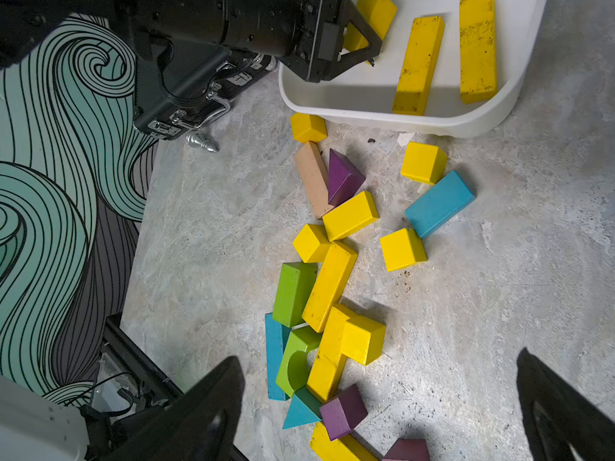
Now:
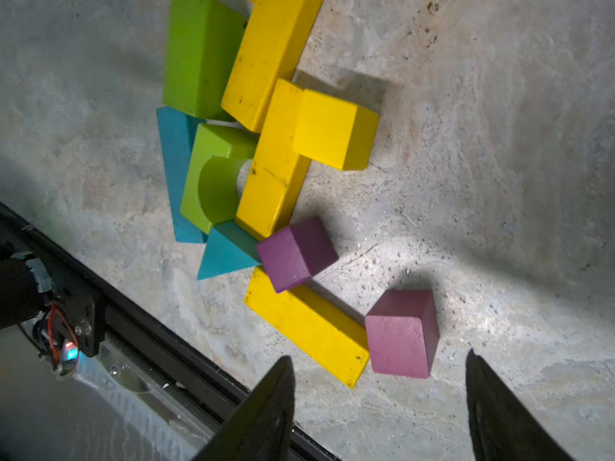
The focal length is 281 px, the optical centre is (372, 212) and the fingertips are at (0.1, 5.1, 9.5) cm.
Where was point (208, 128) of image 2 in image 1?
[295, 334]
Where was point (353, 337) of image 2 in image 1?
out of view
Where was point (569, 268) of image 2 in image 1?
[498, 427]
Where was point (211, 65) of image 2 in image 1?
[298, 298]
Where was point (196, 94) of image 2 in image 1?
[290, 315]
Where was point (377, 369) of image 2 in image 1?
out of view
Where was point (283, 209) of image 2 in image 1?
[334, 382]
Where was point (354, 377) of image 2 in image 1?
out of view
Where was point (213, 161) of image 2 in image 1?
[296, 353]
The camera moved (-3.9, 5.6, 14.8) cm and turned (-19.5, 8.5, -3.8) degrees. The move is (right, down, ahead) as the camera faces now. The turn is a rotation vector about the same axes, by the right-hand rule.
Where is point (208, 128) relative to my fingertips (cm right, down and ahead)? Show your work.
Same point in image 1: (295, 334)
Lens distortion: small, but non-square pixels can throw off triangulation
Estimated depth ≈ 16.4 cm
Right of the camera ≈ -9.6 cm
Down from the camera ≈ -4.5 cm
From the fingertips = (right, down, depth) - fingertips = (-9.6, -4.5, 16.4) - (0.1, 5.1, 9.5) = (-9.7, -9.6, 6.9) cm
Between the fingers? no
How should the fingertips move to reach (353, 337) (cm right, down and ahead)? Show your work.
Same point in image 1: out of view, so can't triangulate
Estimated depth ≈ 16.7 cm
Right of the camera ≈ -1.1 cm
Down from the camera ≈ 7.0 cm
From the fingertips = (right, down, depth) - fingertips = (-1.1, 7.0, 16.7) - (0.1, 5.1, 9.5) = (-1.2, 1.9, 7.2) cm
Between the fingers? no
